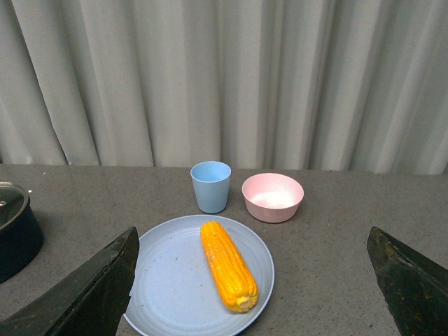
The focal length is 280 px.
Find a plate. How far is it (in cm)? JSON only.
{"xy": [175, 301], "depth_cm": 38.4}
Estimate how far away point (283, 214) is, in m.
0.509
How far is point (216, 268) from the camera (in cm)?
38.6
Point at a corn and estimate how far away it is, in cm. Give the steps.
Pixel: (235, 283)
Opposite edges: (211, 273), (243, 259)
Size in the image = sqrt((243 - 211)^2 + (273 - 259)^2) = 35 px
Physical size: about 4.9 cm
Depth = focal length * physical size / size in the image = 280 * 4.9 / 35 = 39.2 cm
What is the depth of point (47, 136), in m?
0.660
